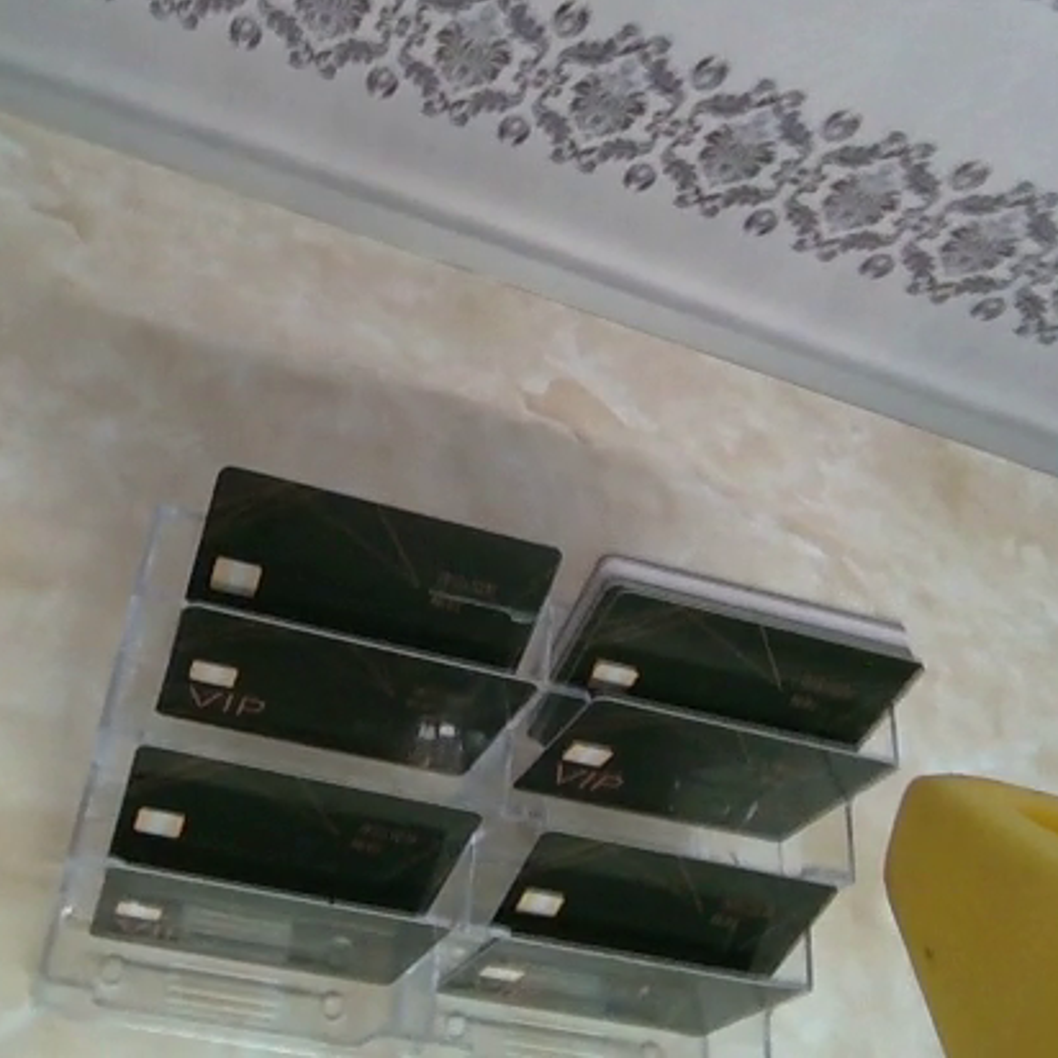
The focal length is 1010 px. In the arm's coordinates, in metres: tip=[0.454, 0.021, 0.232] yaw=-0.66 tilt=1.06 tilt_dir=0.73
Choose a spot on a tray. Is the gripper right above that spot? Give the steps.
Tray: pixel (91, 956)
Where the gripper would land: (124, 1002)
Error right in the image ≈ -0.011 m
Error up in the image ≈ 0.011 m
Image right, in the arm's axes = (cos(yaw), sin(yaw)) = (cos(-0.66), sin(-0.66)) = (0.790, -0.613)
Image up, in the arm's axes = (-sin(yaw), cos(yaw)) = (0.613, 0.790)
Move = error right · image right + error up · image up = -0.011 · (0.790, -0.613) + 0.011 · (0.613, 0.790) = (-0.002, 0.015) m
New position = tip + move = (0.454, 0.021) + (-0.002, 0.015) = (0.452, 0.036) m
Length of the move = √((-0.002)² + 0.015²) = 0.015 m
Lined up (within 0.02 m)? 0.015 < 0.02, so yes
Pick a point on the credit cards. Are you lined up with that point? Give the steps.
Credit cards: pixel (347, 699)
Where the gripper would land: (124, 1002)
Error right in the image ≈ 0.036 m
Error up in the image ≈ 0.062 m
Image right, in the arm's axes = (cos(yaw), sin(yaw)) = (cos(-0.66), sin(-0.66)) = (0.790, -0.613)
Image up, in the arm's axes = (-sin(yaw), cos(yaw)) = (0.613, 0.790)
Move = error right · image right + error up · image up = 0.036 · (0.790, -0.613) + 0.062 · (0.613, 0.790) = (0.066, 0.027) m
New position = tip + move = (0.454, 0.021) + (0.066, 0.027) = (0.520, 0.048) m
Length of the move = √(0.066² + 0.027²) = 0.071 m
Lined up (within 0.02 m)? 0.071 ≥ 0.02, so no
